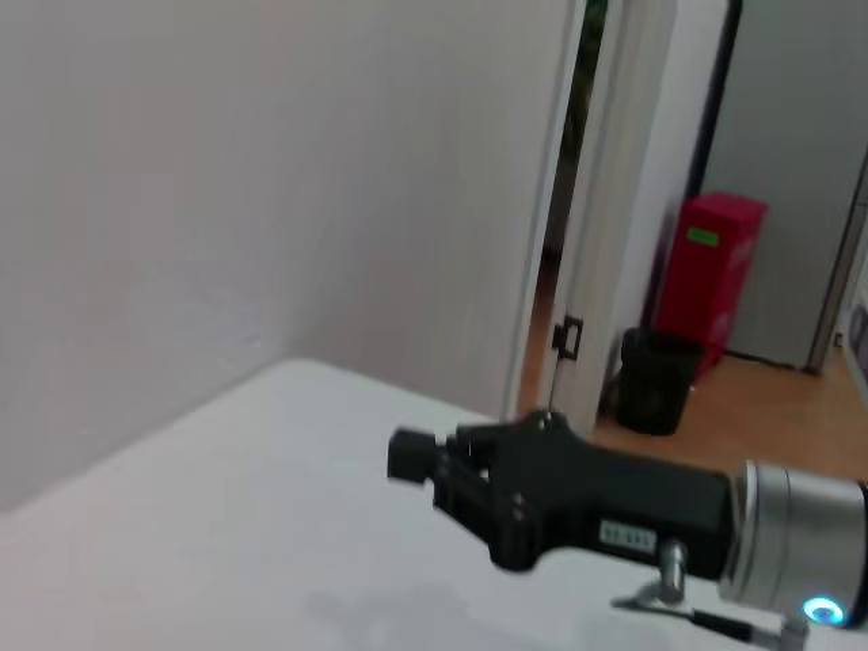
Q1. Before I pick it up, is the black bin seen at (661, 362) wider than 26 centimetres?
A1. no

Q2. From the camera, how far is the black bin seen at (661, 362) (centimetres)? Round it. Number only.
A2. 223

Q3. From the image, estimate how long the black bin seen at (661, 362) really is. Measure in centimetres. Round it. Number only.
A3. 30

